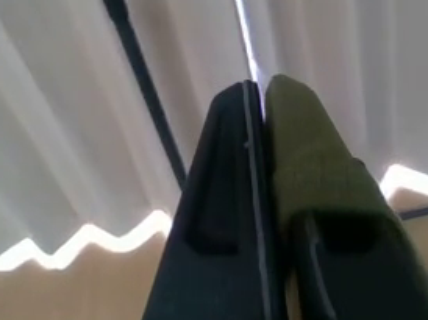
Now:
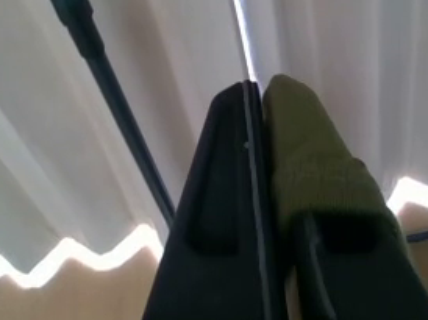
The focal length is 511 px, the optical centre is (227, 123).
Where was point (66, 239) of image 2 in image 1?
[87, 224]
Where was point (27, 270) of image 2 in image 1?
[51, 253]
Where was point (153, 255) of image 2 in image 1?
[167, 238]
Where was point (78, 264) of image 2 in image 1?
[98, 247]
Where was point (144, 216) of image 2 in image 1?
[160, 202]
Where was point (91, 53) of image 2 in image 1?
[118, 16]
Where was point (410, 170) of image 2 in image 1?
[398, 158]
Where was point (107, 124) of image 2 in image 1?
[127, 107]
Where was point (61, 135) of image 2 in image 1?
[88, 116]
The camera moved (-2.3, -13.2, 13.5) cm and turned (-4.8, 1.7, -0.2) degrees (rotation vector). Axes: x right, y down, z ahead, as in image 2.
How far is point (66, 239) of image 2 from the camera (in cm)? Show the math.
Same point in image 1: (87, 224)
Lens distortion: small
With the camera's turn undone = (87, 224) rotated by (4.8, -1.7, 0.2) degrees = (72, 180)
Parallax in y = 180 - 239 = -59 px
Pixels from centre = 180 - 123 = 57 px
Depth = (focal length * move down - pixels from centre * move ahead) / parallax = (511 * (-13.2) - 57 * 13.5) / (-59) = (-6745.2 - 769.5) / (-59) = -7514.7 / (-59) = 127.4 cm
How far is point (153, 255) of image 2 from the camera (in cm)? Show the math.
Same point in image 1: (167, 238)
Lens distortion: small
With the camera's turn undone = (167, 238) rotated by (4.8, -1.7, 0.2) degrees = (152, 194)
Parallax in y = 194 - 255 = -61 px
Pixels from centre = 194 - 123 = 71 px
Depth = (focal length * move down - pixels from centre * move ahead) / parallax = (511 * (-13.2) - 71 * 13.5) / (-61) = (-6745.2 - 958.5) / (-61) = -7703.7 / (-61) = 126.3 cm
